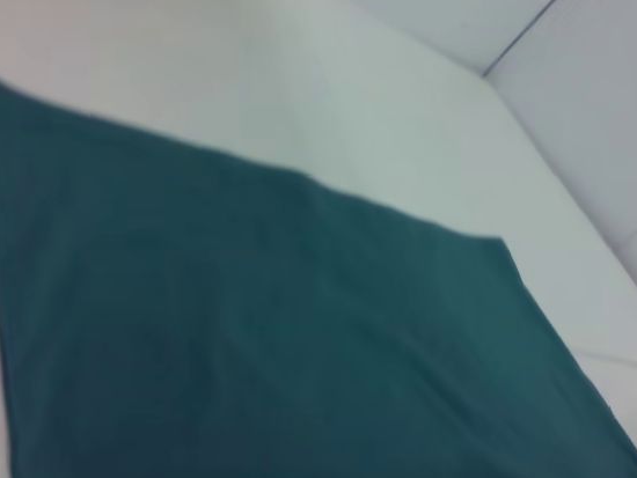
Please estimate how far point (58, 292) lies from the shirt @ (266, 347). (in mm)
Around 120 millimeters, point to point.
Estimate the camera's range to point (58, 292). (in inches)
It's roughly 12.9 inches from the lens.
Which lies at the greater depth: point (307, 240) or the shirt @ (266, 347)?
My answer is point (307, 240).
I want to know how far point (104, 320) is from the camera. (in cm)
The camera is 33.2 centimeters from point (104, 320).
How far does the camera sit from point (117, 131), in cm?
Somewhere near 44.6 centimeters.
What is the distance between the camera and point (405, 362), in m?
Close to 0.475 meters.
